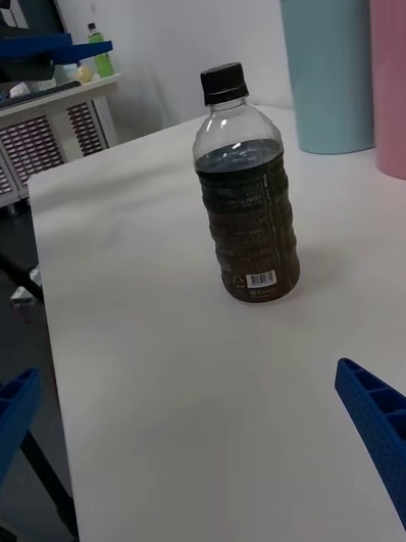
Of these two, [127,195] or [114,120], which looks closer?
[127,195]

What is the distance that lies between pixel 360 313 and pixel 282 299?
0.063 meters

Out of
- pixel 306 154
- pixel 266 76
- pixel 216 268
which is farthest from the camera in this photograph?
pixel 266 76

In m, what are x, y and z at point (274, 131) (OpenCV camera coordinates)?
(0.052, -0.101, 0.289)

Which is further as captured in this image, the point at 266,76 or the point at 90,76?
the point at 90,76

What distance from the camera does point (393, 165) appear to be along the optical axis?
48.2cm

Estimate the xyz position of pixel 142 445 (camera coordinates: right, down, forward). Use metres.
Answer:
(-0.038, 0.108, 0.249)

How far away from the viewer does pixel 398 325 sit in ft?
0.942

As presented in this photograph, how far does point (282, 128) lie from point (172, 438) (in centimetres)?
68.8

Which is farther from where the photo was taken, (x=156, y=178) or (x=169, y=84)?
(x=169, y=84)

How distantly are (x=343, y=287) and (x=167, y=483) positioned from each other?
0.670 feet

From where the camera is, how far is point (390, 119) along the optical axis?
1.507 feet

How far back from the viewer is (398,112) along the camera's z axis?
0.444 meters

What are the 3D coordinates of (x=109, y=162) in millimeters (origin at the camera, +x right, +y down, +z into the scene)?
(-206, -239, 871)

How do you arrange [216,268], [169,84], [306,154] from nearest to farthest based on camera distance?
[216,268] → [306,154] → [169,84]

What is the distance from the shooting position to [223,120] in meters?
0.283

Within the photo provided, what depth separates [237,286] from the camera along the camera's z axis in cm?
33.8

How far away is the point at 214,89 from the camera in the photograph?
0.272m

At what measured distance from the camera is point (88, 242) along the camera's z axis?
1.742ft

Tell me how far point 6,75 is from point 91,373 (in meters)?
0.414

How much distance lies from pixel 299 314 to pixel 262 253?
0.056 m

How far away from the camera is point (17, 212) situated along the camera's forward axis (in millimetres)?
3614

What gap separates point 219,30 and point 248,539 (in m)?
1.150
